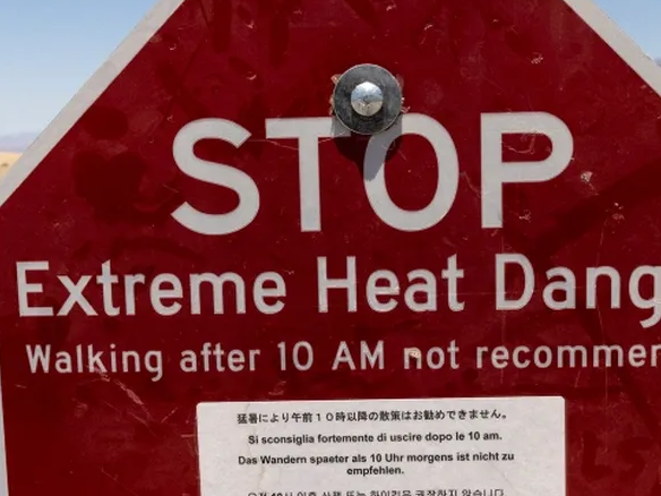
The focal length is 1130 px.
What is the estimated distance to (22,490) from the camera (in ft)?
4.32

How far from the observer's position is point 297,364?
4.20 feet

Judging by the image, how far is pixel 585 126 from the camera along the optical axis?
1.26 m

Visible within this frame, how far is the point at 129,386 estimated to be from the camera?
1.31m

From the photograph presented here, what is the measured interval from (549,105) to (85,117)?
0.52 meters

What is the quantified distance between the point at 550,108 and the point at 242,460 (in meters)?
0.53

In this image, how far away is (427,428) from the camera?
1.26 m

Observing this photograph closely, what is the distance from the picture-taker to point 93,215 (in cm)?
131

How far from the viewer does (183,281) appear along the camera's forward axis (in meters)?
1.30

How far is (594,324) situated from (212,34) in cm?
54

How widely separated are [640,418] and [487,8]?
49cm

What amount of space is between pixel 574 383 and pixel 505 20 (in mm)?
409

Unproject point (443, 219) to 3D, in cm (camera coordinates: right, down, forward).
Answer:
(13, -3, 126)

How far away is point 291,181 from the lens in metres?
1.28

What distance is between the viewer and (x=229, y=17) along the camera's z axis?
4.27ft

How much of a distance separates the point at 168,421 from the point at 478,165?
460 millimetres

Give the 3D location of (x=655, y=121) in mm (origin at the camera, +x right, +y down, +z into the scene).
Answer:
(360, -138, 1253)

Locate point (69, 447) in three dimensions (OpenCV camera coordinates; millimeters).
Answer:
(-306, 235, 1311)
